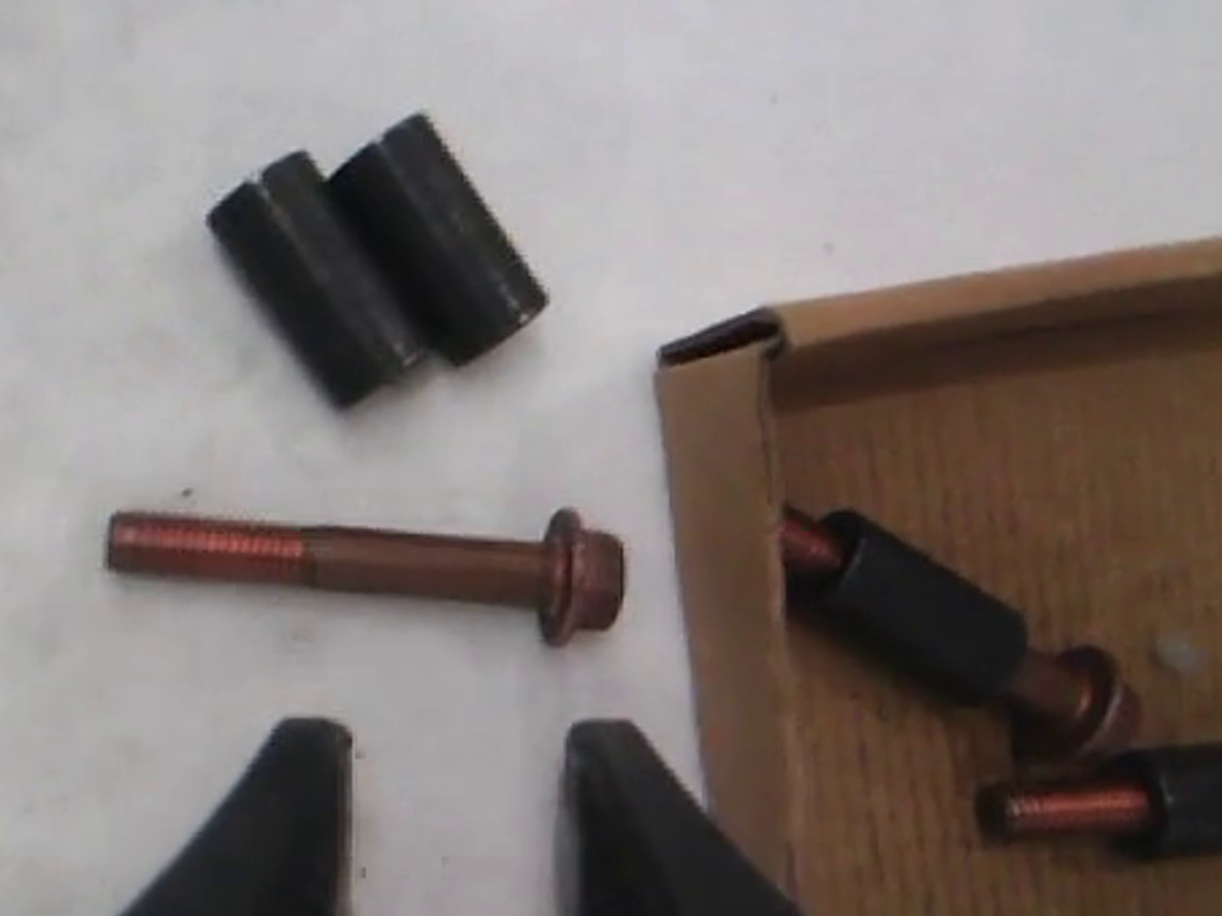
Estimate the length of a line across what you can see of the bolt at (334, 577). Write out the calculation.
Actual size ≈ 6.9 cm
Endpoints: (150, 577), (621, 577)
Apparent size = 621 − 150 = 471 px
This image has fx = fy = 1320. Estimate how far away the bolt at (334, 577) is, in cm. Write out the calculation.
Distance = focal length × actual size / apparent size = 1320 × 6.9 / 471 = 19.3 cm
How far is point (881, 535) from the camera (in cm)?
20.4
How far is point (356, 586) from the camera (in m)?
0.19
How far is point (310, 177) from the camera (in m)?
0.19
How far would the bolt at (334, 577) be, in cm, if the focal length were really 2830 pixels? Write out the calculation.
Distance = focal length × actual size / apparent size = 2830 × 6.9 / 471 = 41.5 cm
